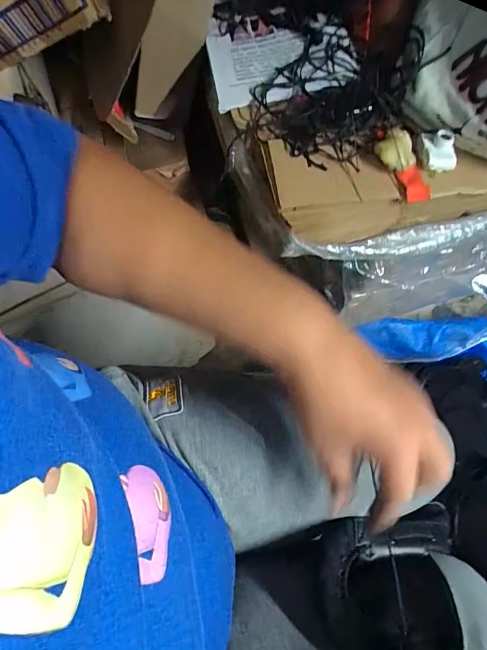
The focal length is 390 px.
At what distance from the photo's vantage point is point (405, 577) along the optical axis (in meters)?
0.300

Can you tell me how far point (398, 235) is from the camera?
408mm

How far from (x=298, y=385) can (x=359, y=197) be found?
237mm

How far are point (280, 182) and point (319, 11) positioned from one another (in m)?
0.211

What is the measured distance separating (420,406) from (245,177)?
29.8 cm

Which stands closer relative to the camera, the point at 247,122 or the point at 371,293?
the point at 247,122

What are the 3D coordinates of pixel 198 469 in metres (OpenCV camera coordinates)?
(-0.035, 0.111, 0.297)

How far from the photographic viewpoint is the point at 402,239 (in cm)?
40.6

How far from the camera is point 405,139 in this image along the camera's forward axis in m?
0.377

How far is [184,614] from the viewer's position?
189mm

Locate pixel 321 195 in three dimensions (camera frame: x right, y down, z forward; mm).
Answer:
(76, -127, 379)

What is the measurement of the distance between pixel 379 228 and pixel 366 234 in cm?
1.5

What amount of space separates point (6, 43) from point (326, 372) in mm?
412

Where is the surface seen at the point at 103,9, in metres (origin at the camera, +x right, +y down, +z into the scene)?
(-0.133, -0.299, 0.365)

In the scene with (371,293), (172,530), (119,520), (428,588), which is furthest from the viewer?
(371,293)

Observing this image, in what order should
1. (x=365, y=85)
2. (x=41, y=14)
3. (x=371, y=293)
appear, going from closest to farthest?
(x=41, y=14) → (x=365, y=85) → (x=371, y=293)

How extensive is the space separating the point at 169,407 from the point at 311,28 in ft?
1.421

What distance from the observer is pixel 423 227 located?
0.410m

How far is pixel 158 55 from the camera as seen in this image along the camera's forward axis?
0.657m

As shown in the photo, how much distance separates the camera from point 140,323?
621 millimetres

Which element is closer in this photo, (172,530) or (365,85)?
(172,530)

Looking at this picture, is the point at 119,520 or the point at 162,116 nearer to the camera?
the point at 119,520

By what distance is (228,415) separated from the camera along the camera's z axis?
312 mm
